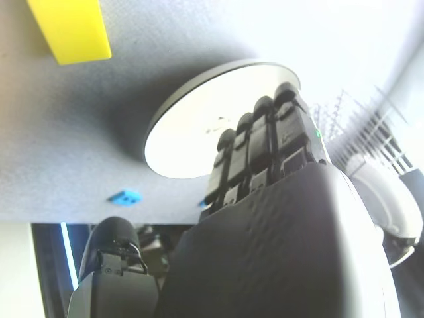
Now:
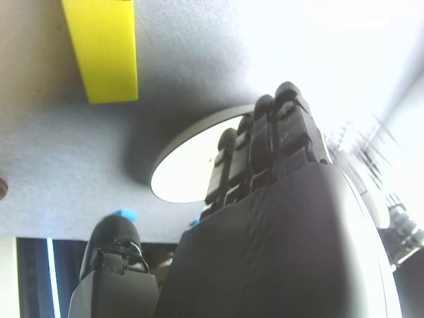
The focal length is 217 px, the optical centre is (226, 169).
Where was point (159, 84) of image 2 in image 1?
[137, 41]
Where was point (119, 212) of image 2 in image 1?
[122, 193]
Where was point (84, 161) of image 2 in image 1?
[73, 138]
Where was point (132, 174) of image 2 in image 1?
[128, 151]
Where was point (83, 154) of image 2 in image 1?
[69, 130]
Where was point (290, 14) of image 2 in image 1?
out of view
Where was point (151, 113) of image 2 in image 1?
[133, 78]
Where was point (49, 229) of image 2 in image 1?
[54, 213]
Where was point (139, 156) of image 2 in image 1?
[130, 129]
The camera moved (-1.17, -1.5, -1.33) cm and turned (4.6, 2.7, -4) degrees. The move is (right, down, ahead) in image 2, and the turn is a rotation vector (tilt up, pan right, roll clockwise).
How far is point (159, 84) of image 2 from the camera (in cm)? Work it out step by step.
In image 1: (137, 41)
Lens distortion: small
Corrected for the turn = (137, 41) rotated by (-4.6, -2.7, 4) degrees = (137, 55)
Parallax in y = 55 - 84 = -29 px
Pixels from centre = 55 - 169 = -114 px
Depth = (focal length * move down - pixels from centre * move ahead) / parallax = (217 * (-1.5) - (-114) * (-1.33)) / (-29) = (-325.5 - 151.62) / (-29) = -477.12 / (-29) = 16.5 cm
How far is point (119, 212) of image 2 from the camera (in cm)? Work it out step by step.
In image 1: (122, 193)
Lens distortion: small
Corrected for the turn = (122, 193) rotated by (-4.6, -2.7, 4) degrees = (106, 204)
Parallax in x = 106 - 119 = -13 px
Pixels from centre = 106 - 226 = -120 px
Depth = (focal length * move right - pixels from centre * move ahead) / parallax = (217 * (-1.17) - (-120) * (-1.33)) / (-13) = (-253.89 - 159.6) / (-13) = -413.49 / (-13) = 31.8 cm
